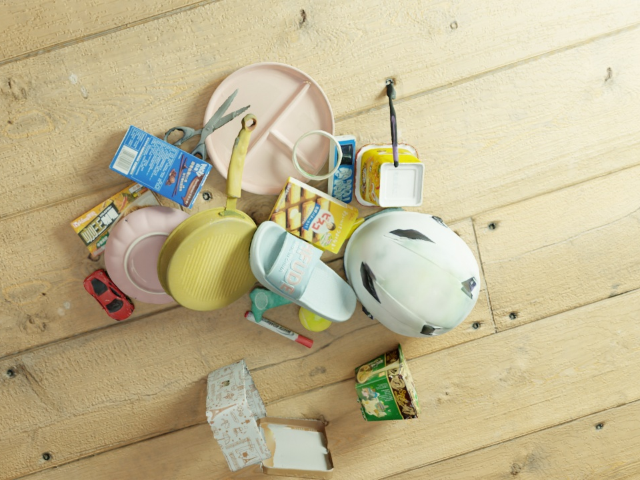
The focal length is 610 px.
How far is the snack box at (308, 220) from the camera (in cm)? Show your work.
Edge pixels: (278, 198), (350, 234)
Actual size ≈ 14.3 cm
Size in the image = sqrt((350 - 278)^2 + (234 - 198)^2) = 80 px
Depth = focal length * actual size / size in the image = 610 * 14.3 / 80 = 109.0 cm
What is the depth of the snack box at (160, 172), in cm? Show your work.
Edge pixels: (119, 146), (202, 187)
Actual size ≈ 15.9 cm
Size in the image = sqrt((202 - 119)^2 + (187 - 146)^2) = 93 px
Depth = focal length * actual size / size in the image = 610 * 15.9 / 93 = 104.3 cm
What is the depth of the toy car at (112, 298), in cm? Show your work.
Edge pixels: (89, 274), (128, 317)
Actual size ≈ 10.7 cm
Size in the image = sqrt((128 - 89)^2 + (317 - 274)^2) = 58 px
Depth = focal length * actual size / size in the image = 610 * 10.7 / 58 = 112.5 cm
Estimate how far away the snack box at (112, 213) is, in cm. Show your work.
Edge pixels: (80, 239), (154, 194)
Actual size ≈ 15.4 cm
Size in the image = sqrt((154 - 80)^2 + (239 - 194)^2) = 87 px
Depth = focal length * actual size / size in the image = 610 * 15.4 / 87 = 108.0 cm
